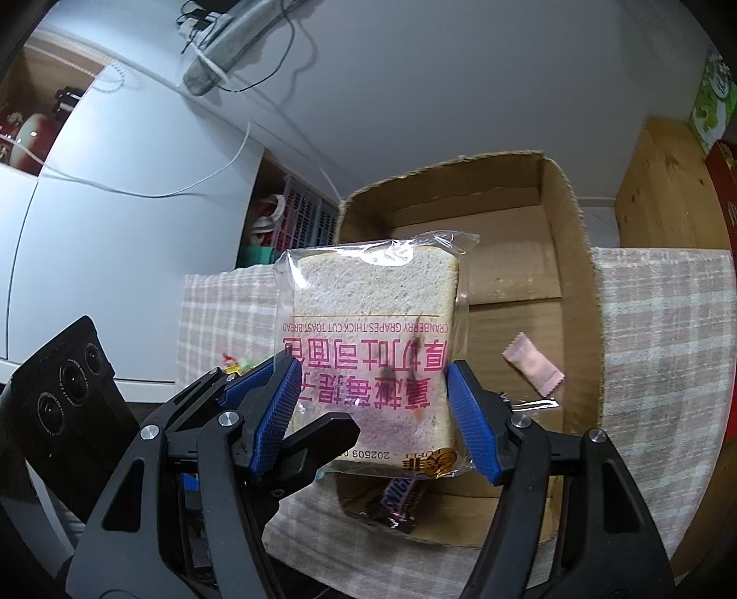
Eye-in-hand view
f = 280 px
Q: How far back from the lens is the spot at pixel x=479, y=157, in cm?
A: 16.8 centimetres
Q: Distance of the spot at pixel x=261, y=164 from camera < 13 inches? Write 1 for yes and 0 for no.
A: 0
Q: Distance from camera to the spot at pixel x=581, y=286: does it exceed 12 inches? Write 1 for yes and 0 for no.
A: 0
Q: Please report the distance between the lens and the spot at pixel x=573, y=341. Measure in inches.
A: 6.1 inches
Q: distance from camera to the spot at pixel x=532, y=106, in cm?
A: 41.8 centimetres
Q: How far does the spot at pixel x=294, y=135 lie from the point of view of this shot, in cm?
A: 62.2 centimetres
